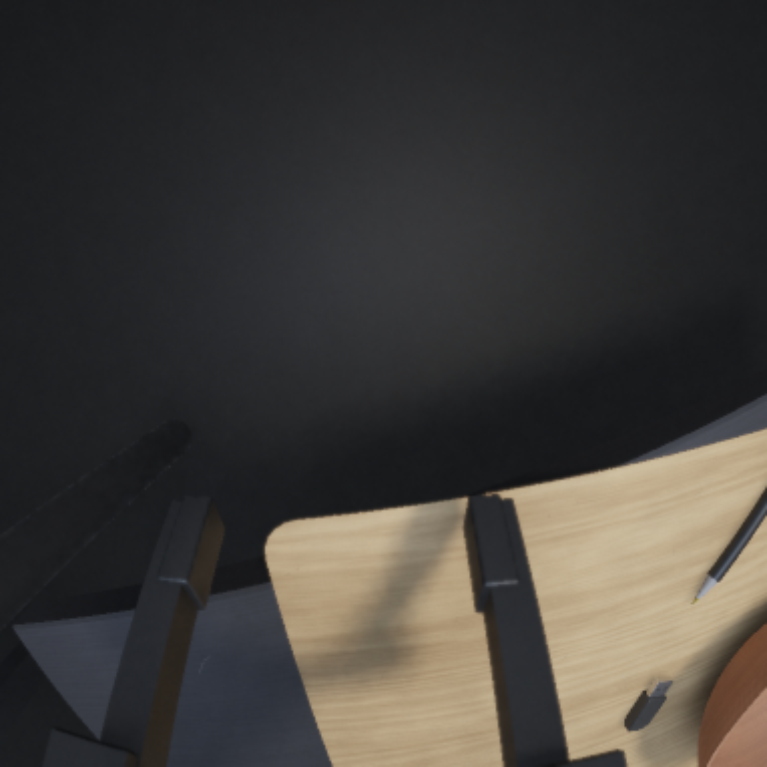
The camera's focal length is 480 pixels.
* **closer to TCP (the USB stick at [647, 703]/the surface at [328, 549]):** surface at [328, 549]
* **fingertip distance (the pen at [749, 525]) (inches):** 7.7
